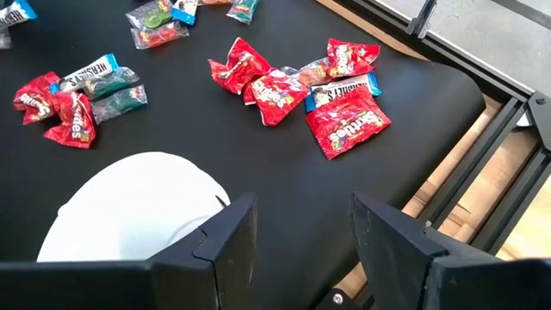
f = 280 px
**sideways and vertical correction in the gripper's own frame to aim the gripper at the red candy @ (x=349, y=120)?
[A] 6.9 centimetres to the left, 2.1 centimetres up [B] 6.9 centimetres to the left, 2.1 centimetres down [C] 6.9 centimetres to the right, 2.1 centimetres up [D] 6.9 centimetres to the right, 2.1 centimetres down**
D

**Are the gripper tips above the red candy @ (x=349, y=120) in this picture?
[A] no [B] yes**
A

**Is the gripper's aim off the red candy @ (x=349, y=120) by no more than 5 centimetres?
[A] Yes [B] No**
B

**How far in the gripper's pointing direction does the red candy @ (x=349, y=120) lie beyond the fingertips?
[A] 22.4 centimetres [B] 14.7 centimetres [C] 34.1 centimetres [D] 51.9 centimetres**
A

